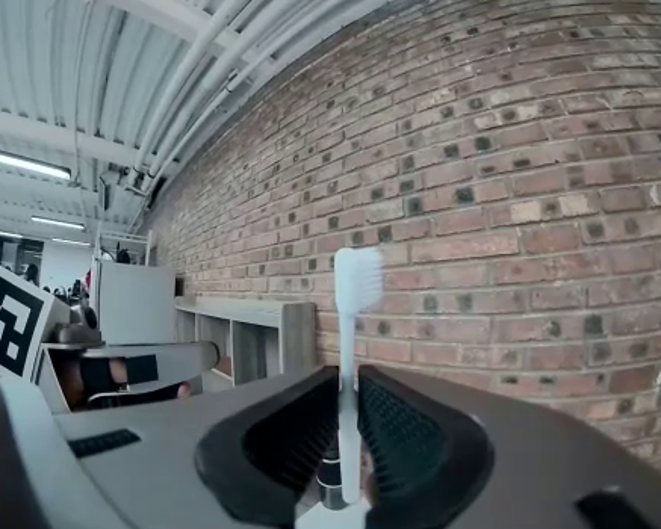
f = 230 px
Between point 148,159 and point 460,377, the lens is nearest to point 460,377.
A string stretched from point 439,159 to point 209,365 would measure 585 mm.
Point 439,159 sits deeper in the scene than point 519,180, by 115 mm.
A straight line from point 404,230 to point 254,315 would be 480 mm long.
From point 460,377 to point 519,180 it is 436 mm.
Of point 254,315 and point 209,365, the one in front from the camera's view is point 209,365.
